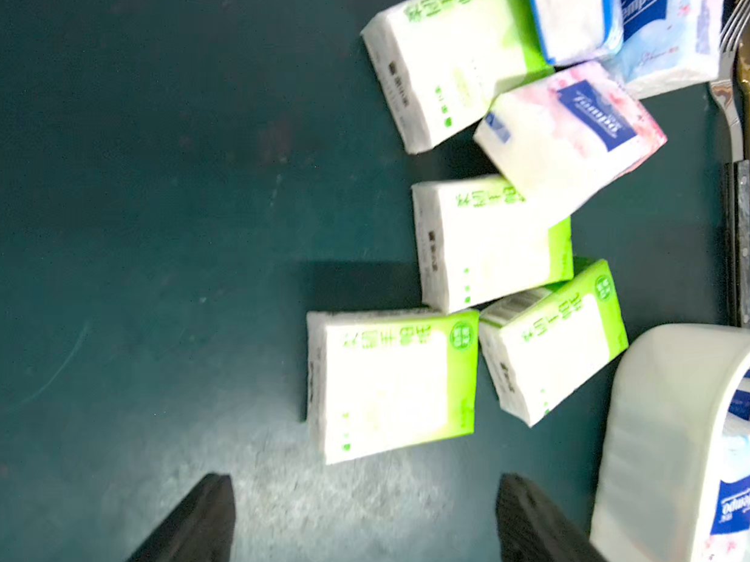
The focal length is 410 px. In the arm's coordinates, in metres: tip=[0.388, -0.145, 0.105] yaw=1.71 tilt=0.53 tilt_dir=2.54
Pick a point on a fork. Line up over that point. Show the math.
Fork: pixel (735, 198)
Going straight down, the gripper lands at: (294, 377)
Gap right in the image ≈ 0.295 m
Gap up in the image ≈ 0.079 m
Image right, in the arm's axes = (cos(yaw), sin(yaw)) = (cos(1.71), sin(1.71)) = (-0.139, 0.990)
Image up, in the arm's axes = (-sin(yaw), cos(yaw)) = (-0.990, -0.139)
Move = gap right × image right + gap up × image up = 0.295 × (-0.139, 0.990) + 0.079 × (-0.990, -0.139) = (-0.119, 0.281) m
New position = tip + move = (0.388, -0.145) + (-0.119, 0.281) = (0.269, 0.136) m
Length of the move = √((-0.119)² + 0.281²) = 0.305 m
Already lined up (within 0.02 m)? 0.305 ≥ 0.02, so no
